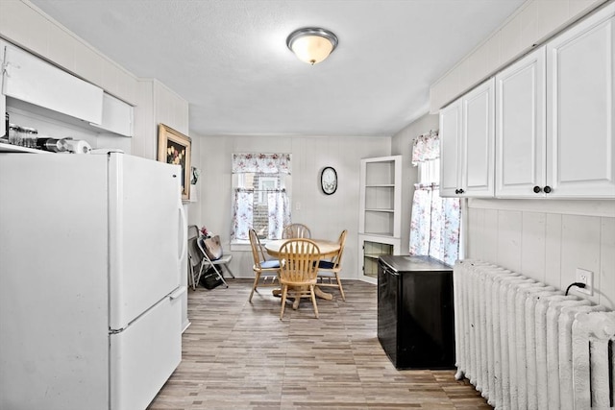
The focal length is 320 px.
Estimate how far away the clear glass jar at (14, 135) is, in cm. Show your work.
Opposite edges: (13, 123), (14, 144)
Real span parallel to the image plane ≈ 11.9 cm
Span in pixels = √((14 − 13)² + (144 − 123)²) = 21 px
Distance = focal length × real span ÷ span in pixels = 320 × 11.9 ÷ 21 = 181.3 cm
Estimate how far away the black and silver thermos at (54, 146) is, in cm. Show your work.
Opposite edges: (36, 143), (66, 146)
Real span parallel to the image plane ≈ 18.9 cm
Span in pixels = √((66 − 36)² + (146 − 143)²) = 30 px
Distance = focal length × real span ÷ span in pixels = 320 × 18.9 ÷ 30 = 201.6 cm
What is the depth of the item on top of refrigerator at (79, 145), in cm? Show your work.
Opposite edges: (64, 145), (92, 147)
Real span parallel to the image plane ≈ 17.2 cm
Span in pixels = √((92 − 64)² + (147 − 145)²) = 28 px
Distance = focal length × real span ÷ span in pixels = 320 × 17.2 ÷ 28 = 196.6 cm
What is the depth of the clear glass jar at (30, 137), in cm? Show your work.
Opposite edges: (30, 127), (30, 147)
Real span parallel to the image plane ≈ 11.7 cm
Span in pixels = 147 − 127 = 20 px
Distance = focal length × real span ÷ span in pixels = 320 × 11.7 ÷ 20 = 187.2 cm
